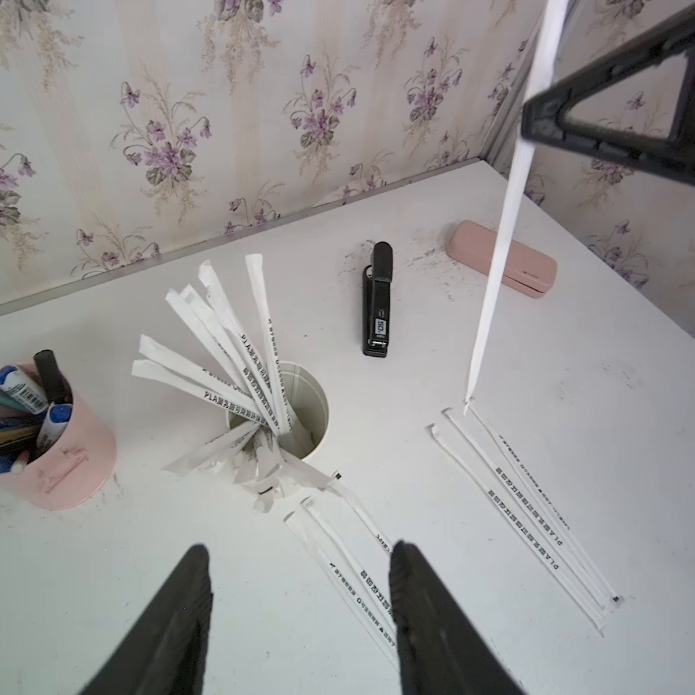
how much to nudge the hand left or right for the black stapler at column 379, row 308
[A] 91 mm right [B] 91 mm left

A

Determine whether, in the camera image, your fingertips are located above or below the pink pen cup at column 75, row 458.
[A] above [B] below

B

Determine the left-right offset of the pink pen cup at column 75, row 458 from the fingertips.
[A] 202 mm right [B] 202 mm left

B

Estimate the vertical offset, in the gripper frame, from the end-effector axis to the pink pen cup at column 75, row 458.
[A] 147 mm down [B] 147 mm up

A

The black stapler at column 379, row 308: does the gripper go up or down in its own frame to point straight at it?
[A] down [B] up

A

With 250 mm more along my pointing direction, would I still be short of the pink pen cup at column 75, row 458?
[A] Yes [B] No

B

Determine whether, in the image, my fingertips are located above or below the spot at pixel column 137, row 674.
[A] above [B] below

A

